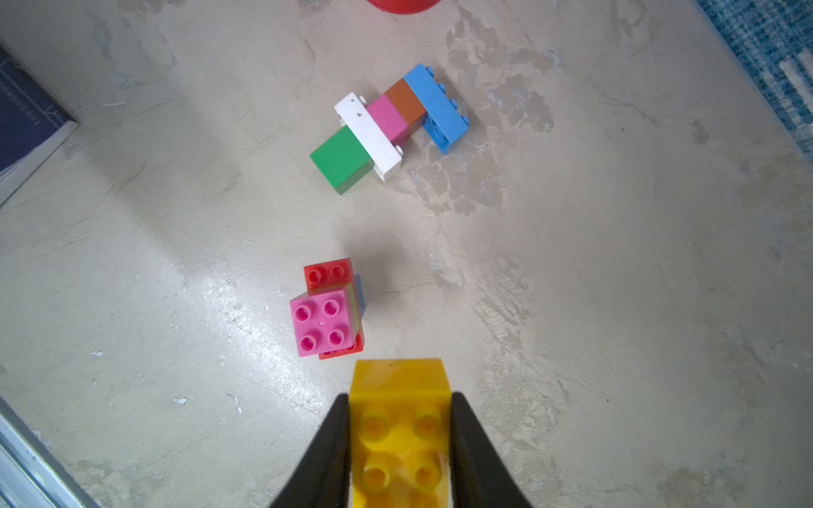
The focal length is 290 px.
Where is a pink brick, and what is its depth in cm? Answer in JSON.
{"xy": [323, 309], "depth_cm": 16.5}
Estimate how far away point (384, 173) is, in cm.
23.6
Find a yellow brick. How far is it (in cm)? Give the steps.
Position in the image: (399, 390)
Edge pixels: (350, 433), (449, 433)
Size in pixels = 449 − 350 = 99 px
Actual size ≈ 2.8 cm
Distance = focal length × actual size ÷ size in pixels = 290 × 2.8 ÷ 99 = 8.2 cm
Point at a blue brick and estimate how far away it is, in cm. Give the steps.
Position in the image: (447, 125)
Edge pixels: (408, 73), (458, 140)
Size in pixels = √((458 − 408)² + (140 − 73)²) = 84 px
Actual size ≈ 6.5 cm
Distance = focal length × actual size ÷ size in pixels = 290 × 6.5 ÷ 84 = 22.4 cm
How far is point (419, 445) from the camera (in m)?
0.082
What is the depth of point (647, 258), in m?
0.287
